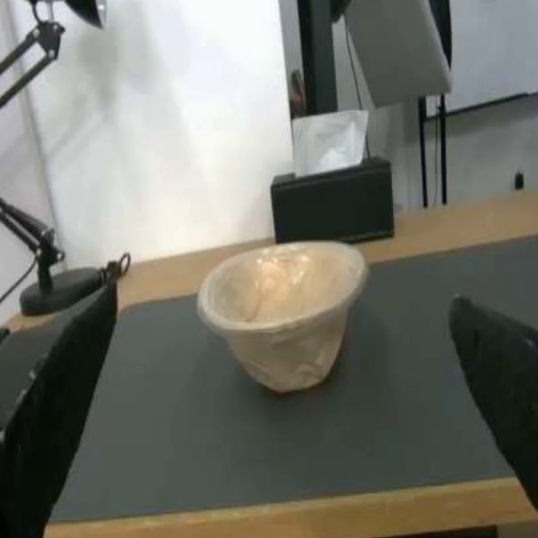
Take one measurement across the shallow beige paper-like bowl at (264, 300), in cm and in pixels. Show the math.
Actual size ≈ 14.0 cm
Edge pixels: (206, 278), (344, 330)
Size in pixels = sqrt((344 - 206)^2 + (330 - 278)^2) = 147 px
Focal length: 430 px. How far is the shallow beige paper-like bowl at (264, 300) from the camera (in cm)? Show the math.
Depth = focal length * actual size / size in pixels = 430 * 14.0 / 147 = 41.0 cm
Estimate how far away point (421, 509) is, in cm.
27.1
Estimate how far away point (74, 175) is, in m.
0.908
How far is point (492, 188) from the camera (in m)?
2.836
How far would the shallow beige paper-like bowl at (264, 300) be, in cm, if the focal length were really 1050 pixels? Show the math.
Depth = focal length * actual size / size in pixels = 1050 * 14.0 / 147 = 100.0 cm
